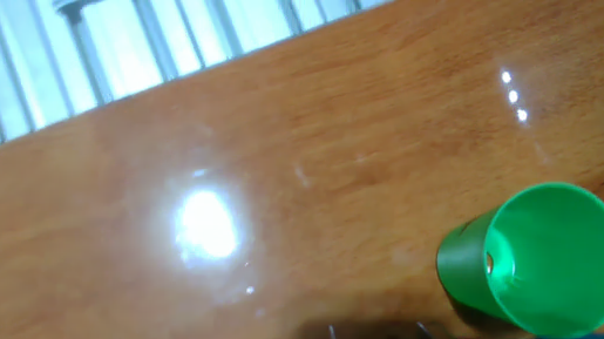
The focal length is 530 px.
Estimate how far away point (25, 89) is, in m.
0.345
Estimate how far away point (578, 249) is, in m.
0.300
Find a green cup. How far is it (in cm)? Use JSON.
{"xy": [535, 259], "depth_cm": 33.9}
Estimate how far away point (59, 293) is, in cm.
32.9
